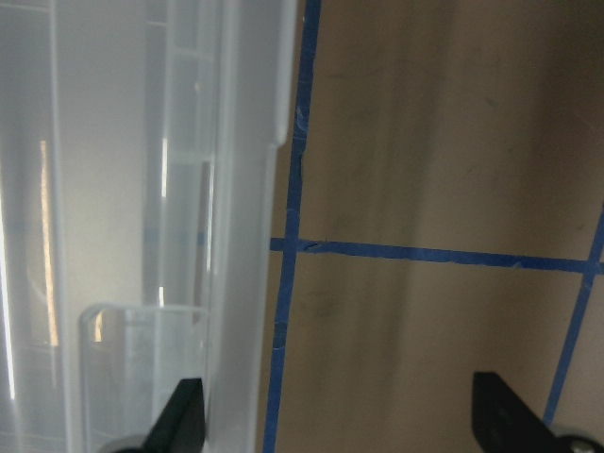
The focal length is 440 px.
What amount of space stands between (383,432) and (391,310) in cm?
11.3

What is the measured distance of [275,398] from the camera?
1.162 ft

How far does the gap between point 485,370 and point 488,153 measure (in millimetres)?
183

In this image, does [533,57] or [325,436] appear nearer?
[533,57]

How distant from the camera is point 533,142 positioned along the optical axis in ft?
1.032

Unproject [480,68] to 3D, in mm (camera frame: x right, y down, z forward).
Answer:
(121, -108, 299)

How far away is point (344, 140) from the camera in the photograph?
0.305 meters

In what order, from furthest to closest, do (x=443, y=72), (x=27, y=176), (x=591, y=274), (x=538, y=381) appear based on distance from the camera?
(x=538, y=381), (x=591, y=274), (x=443, y=72), (x=27, y=176)

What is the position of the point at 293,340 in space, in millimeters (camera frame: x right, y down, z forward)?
(-9, 89, 342)

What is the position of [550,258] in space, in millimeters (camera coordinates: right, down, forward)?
(191, 24, 339)

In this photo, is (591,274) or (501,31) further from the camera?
(591,274)

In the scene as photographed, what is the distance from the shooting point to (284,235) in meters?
0.320

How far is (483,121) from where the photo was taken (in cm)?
30.8

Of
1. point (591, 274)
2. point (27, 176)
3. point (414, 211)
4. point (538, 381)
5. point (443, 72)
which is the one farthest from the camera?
point (538, 381)

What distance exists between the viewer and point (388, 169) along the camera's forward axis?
1.025ft

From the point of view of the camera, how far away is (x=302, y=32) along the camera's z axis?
28.6cm

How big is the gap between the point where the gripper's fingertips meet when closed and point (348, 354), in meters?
0.195

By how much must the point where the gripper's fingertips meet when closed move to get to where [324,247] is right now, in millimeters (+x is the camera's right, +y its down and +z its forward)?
(3, -42, 164)

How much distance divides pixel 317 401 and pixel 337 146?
0.205 metres

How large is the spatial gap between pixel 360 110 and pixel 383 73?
0.029m

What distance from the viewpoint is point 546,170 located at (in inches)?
12.62

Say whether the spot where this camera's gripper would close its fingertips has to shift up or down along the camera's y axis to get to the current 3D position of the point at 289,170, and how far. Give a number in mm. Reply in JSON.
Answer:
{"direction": "up", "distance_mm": 97}

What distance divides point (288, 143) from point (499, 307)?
20.9cm

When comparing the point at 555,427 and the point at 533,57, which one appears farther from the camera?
the point at 555,427

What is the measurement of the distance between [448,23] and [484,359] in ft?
0.844

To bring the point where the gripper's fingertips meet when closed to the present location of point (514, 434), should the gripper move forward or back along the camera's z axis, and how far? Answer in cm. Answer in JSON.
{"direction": "back", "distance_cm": 4.4}

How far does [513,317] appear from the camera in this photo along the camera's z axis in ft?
1.147
